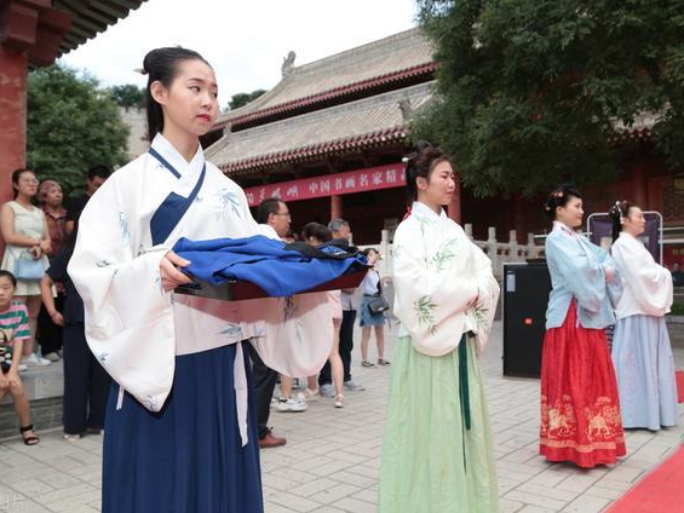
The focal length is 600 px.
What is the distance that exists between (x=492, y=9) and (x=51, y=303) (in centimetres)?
714

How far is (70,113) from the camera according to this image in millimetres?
21472

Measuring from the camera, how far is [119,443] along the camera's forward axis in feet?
5.86

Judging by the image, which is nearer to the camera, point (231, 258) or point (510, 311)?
point (231, 258)

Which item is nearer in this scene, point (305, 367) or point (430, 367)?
point (305, 367)

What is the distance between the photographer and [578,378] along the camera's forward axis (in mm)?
4010

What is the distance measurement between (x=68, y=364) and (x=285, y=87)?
2221 centimetres

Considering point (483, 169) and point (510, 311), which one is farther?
point (483, 169)

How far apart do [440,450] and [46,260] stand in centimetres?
412

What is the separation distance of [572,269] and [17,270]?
442 centimetres

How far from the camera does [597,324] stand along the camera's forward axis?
4.05 m

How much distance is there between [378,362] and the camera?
8.56 m

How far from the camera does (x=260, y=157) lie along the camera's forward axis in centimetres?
1760

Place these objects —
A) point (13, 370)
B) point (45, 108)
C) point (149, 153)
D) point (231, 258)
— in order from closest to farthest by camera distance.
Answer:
point (231, 258), point (149, 153), point (13, 370), point (45, 108)

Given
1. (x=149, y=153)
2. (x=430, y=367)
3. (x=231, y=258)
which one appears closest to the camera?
(x=231, y=258)

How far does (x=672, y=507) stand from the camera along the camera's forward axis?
128 inches

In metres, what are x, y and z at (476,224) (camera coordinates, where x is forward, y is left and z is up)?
(16.24, -3.64, 0.87)

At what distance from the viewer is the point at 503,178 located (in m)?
9.56

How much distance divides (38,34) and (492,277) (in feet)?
17.1

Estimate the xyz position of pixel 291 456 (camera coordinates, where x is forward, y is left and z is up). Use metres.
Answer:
(4.27, 0.36, -1.43)

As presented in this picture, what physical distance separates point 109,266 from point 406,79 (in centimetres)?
1739

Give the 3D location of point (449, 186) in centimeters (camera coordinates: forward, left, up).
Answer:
(289, -52, 34)

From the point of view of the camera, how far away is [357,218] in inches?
729
